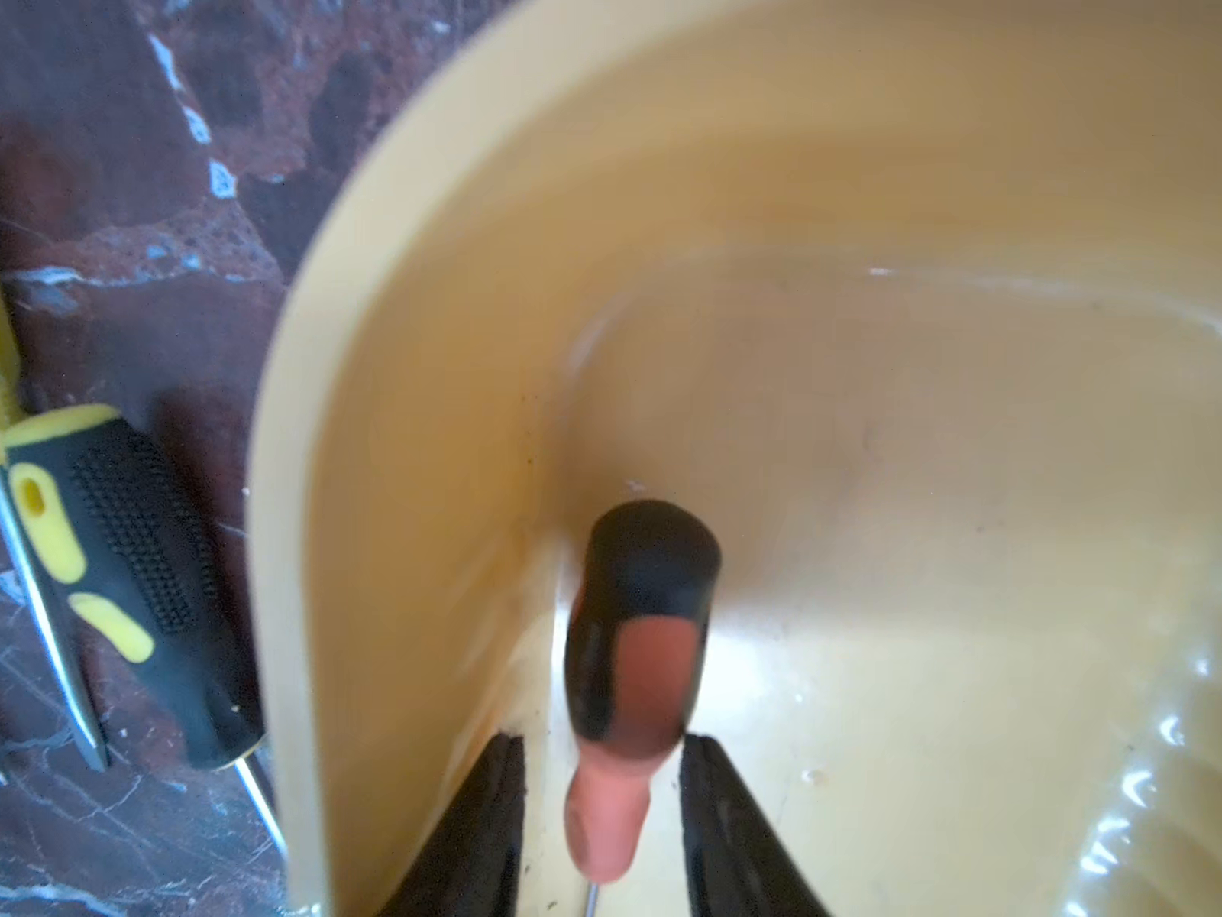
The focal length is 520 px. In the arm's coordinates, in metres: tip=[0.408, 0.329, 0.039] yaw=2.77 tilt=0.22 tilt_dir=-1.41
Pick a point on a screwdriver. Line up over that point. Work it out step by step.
Screwdriver: at (638, 634)
Going straight down, the gripper lands at: (602, 755)
Error right in the picture ≈ 0.007 m
Error up in the picture ≈ 0.027 m
Picture right, in the arm's axes = (cos(yaw), sin(yaw)) = (cos(2.77), sin(2.77)) = (-0.932, 0.363)
Picture up, in the arm's axes = (-sin(yaw), cos(yaw)) = (-0.363, -0.932)
Move = error right × picture right + error up × picture up = 0.007 × (-0.932, 0.363) + 0.027 × (-0.363, -0.932) = (-0.016, -0.023) m
Target = tip + move = (0.408, 0.329) + (-0.016, -0.023) = (0.392, 0.306) m
Distance to move = √((-0.016)² + (-0.023)²) = 0.028 m
Lined up to begin with (within 0.02 m)? 0.028 ≥ 0.02, so no
